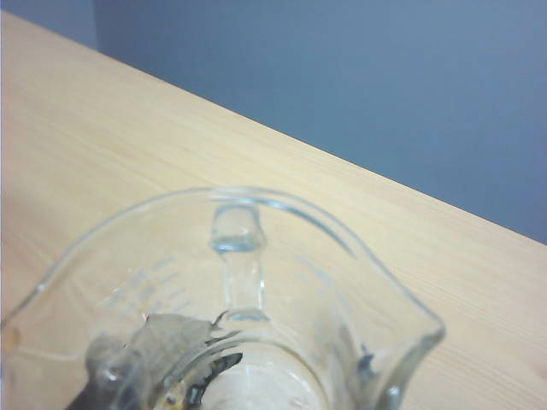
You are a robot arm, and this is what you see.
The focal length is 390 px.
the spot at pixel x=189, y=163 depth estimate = 0.47 metres.
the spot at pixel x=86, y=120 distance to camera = 0.51 metres.
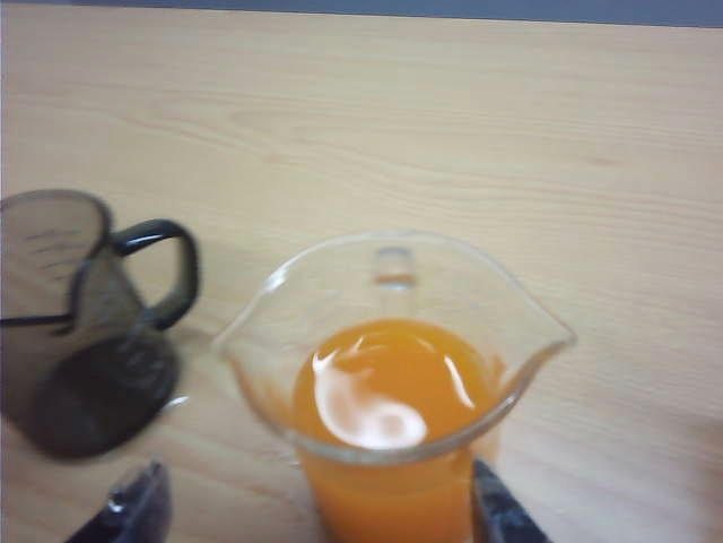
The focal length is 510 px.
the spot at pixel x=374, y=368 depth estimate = 0.15 metres.
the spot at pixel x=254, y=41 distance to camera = 0.42 metres.
